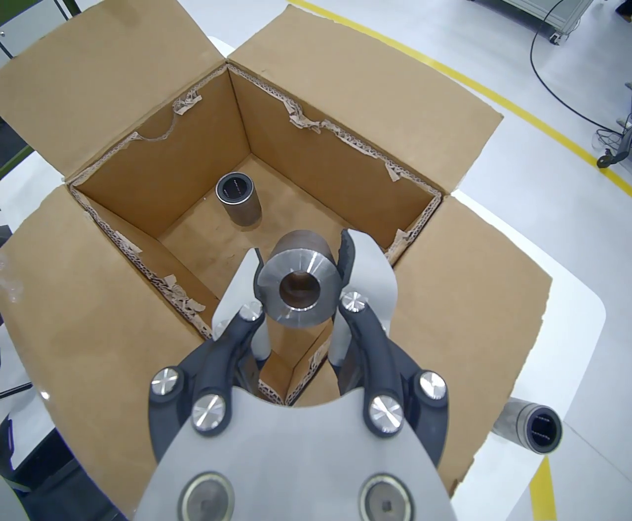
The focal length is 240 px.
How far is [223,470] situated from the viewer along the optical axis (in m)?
0.05

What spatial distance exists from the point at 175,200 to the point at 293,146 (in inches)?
7.52

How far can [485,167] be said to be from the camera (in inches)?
46.05

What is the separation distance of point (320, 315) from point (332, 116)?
0.22m

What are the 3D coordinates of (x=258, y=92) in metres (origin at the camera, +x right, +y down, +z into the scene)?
(-0.058, -0.192, 0.275)

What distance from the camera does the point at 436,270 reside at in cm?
19.0

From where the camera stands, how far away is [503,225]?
378 mm

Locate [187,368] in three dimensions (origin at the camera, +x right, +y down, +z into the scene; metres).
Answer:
(-0.039, 0.038, 0.076)

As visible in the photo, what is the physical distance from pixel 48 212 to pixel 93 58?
162mm

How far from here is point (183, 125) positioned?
0.28 m

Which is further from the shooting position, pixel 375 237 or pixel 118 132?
pixel 375 237

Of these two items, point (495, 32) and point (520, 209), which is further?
point (495, 32)

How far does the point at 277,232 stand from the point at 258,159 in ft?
0.48

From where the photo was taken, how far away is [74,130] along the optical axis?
0.716ft

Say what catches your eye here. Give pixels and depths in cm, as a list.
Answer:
- cylinder (299,291): 10.6 cm

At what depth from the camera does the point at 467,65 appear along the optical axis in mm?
1476

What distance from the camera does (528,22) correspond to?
170.7 cm

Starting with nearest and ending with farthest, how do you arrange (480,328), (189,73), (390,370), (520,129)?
(390,370)
(480,328)
(189,73)
(520,129)
